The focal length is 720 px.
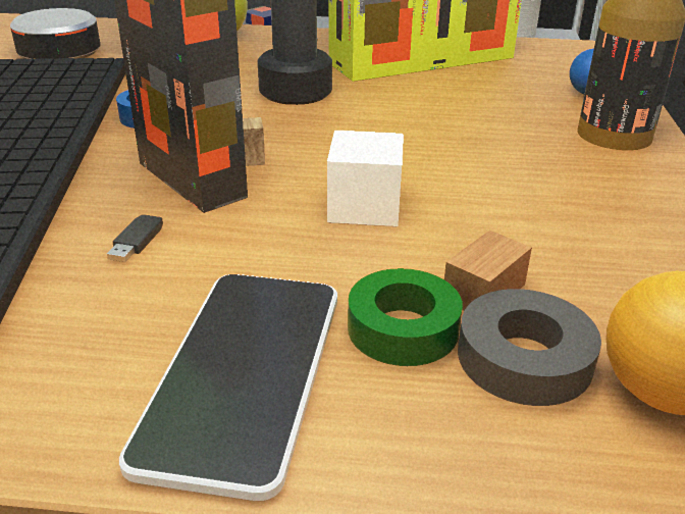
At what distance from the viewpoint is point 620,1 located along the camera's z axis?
0.538 m

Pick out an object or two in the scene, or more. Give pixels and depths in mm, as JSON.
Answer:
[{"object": "can", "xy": [55, 34], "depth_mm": 723}, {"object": "block", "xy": [364, 178], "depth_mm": 459}]

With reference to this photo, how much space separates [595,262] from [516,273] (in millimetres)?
70

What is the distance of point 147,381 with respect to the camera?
13.84 inches

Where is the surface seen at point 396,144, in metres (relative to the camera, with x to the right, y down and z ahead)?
(0.035, -0.074, 0.474)

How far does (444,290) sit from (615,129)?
0.277 m

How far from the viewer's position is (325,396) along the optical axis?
34.5 centimetres

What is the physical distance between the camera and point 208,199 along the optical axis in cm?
48.5

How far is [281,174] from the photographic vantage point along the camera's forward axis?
21.18 inches

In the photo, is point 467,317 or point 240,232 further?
point 240,232

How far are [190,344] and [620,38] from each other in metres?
0.397

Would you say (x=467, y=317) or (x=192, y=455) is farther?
(x=467, y=317)

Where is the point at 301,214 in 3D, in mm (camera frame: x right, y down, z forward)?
(-28, -29, 489)

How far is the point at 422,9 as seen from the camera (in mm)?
699

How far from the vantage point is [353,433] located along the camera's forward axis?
325mm

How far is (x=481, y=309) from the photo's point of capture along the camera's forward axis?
372mm

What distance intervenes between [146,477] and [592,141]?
0.451 meters
